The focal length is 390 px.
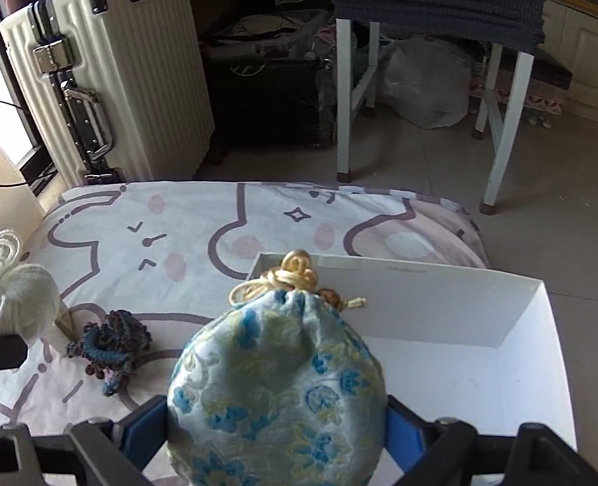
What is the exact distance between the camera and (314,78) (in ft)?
2.814

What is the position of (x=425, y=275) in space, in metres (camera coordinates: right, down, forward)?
(0.110, 0.026, 0.330)

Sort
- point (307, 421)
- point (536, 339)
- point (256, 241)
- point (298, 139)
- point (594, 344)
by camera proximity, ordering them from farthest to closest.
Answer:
point (298, 139) > point (594, 344) > point (256, 241) > point (536, 339) > point (307, 421)

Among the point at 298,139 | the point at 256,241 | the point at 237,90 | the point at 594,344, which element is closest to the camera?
the point at 256,241

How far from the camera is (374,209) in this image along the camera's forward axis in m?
0.554

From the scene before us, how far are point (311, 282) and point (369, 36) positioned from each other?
114.5cm

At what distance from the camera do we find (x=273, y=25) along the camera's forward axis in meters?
1.021

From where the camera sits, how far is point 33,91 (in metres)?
0.543

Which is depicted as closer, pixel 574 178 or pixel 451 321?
pixel 451 321

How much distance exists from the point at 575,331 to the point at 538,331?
417 millimetres

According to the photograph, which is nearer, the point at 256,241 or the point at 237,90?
the point at 256,241

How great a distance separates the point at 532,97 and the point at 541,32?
2.209ft

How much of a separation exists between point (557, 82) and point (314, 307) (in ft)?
4.396

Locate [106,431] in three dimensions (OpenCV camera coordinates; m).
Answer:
(-0.050, 0.047, 0.084)

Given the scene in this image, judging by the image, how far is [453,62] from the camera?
1012mm

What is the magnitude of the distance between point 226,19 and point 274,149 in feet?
1.706

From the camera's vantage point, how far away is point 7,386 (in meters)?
0.367

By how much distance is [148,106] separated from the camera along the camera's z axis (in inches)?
24.57

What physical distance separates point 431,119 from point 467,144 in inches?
4.90

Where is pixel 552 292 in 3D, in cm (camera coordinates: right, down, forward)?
(49.7, 7.6, 65.0)

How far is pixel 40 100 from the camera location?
1.827 feet

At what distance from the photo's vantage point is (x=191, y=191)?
23.36 inches
